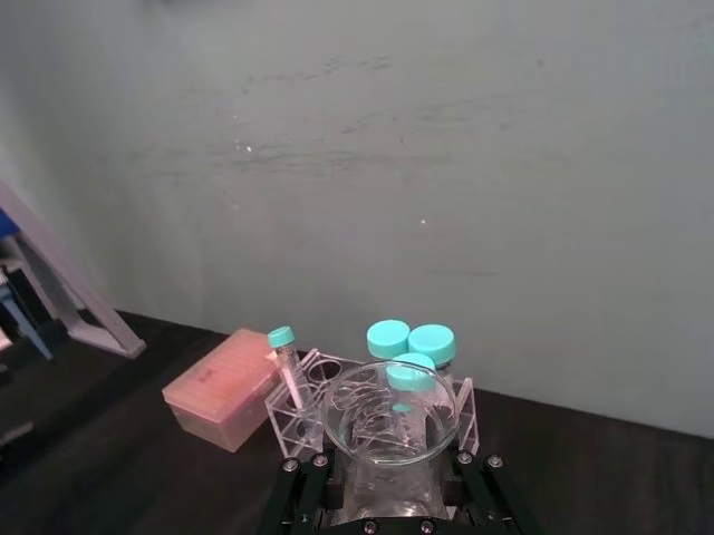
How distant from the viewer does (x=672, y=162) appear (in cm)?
50.5

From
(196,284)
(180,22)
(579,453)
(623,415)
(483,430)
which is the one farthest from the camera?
(196,284)

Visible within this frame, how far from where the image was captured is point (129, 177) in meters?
1.033

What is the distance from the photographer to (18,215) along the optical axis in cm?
52.0

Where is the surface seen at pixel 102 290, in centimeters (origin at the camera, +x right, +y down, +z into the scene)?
(-82.1, 7.1, 141.0)

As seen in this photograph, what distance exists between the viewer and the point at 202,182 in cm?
91.6

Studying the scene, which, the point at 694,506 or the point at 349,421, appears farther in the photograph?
the point at 694,506

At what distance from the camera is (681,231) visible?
1.753ft

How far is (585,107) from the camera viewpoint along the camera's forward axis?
52.0 cm

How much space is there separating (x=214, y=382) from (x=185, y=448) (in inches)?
2.87

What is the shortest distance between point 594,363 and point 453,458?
0.647 metres

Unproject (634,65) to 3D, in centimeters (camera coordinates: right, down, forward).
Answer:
(30.6, -22.4, 47.9)

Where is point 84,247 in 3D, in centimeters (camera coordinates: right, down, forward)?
(-83.0, -6.2, 133.0)

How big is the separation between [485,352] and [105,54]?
3.063 ft

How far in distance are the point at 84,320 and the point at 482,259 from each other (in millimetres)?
667

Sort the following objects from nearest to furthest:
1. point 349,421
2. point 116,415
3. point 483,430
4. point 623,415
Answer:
point 349,421, point 483,430, point 116,415, point 623,415

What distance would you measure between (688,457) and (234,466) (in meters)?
0.375

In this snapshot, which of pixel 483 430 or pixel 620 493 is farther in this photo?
pixel 483 430

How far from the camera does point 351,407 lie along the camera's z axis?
0.150 metres

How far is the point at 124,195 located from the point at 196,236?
0.785 ft

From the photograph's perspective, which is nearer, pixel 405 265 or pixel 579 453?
pixel 579 453

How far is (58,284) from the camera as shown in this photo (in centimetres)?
65.0

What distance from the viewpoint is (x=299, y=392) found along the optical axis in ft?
1.210
